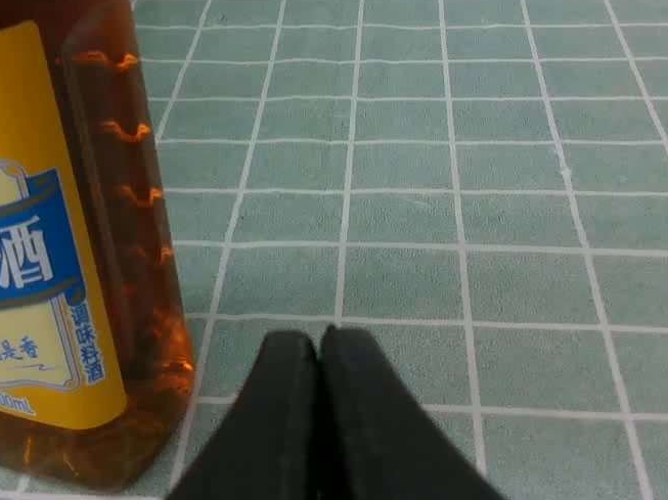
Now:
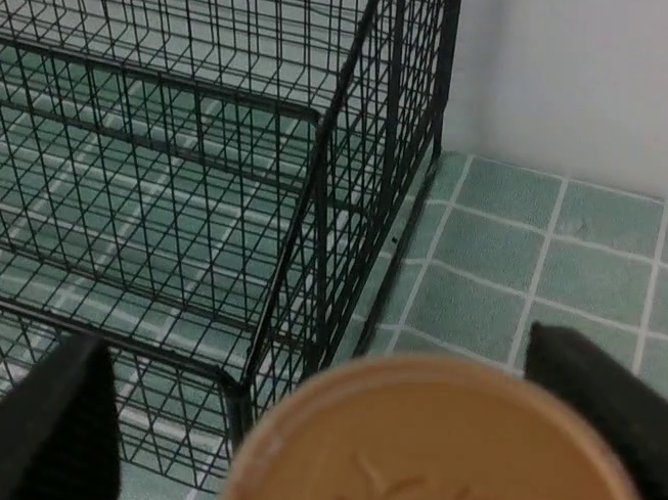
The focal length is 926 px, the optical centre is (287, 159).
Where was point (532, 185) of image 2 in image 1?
[185, 6]
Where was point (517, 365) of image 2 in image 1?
[178, 95]
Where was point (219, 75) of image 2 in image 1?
out of view
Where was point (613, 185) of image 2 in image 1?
out of view
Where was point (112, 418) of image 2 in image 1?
on the gripper
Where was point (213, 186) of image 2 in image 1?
out of view
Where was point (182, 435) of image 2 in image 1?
out of view
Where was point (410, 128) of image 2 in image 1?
out of view
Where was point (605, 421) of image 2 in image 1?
on the gripper
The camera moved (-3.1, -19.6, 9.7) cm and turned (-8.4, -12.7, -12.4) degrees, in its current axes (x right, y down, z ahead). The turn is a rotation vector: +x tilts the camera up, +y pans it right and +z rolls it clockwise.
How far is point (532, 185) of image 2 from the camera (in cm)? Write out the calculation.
Match in image 1: (185, 6)
Lens distortion: small
With the camera's turn undone = (185, 6) rotated by (8.4, 12.7, 12.4) degrees = (442, -135)
Disparity in y = -135 - 185 = -320 px
Pixels from centre = -135 - 159 = -294 px
Depth = (focal length * move down - pixels from centre * move ahead) / disparity = (926 * (-19.6) - (-294) * 9.7) / (-320) = (-18149.6 - (-2851.8)) / (-320) = -15297.8 / (-320) = 47.8 cm
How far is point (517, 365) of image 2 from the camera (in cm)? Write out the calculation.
Match in image 1: (178, 95)
Lens distortion: small
With the camera's turn undone = (178, 95) rotated by (8.4, 12.7, 12.4) degrees = (414, -43)
Disparity in y = -43 - 365 = -408 px
Pixels from centre = -43 - 159 = -202 px
Depth = (focal length * move down - pixels from centre * move ahead) / disparity = (926 * (-19.6) - (-202) * 9.7) / (-408) = (-18149.6 - (-1959.4)) / (-408) = -16190.2 / (-408) = 39.7 cm
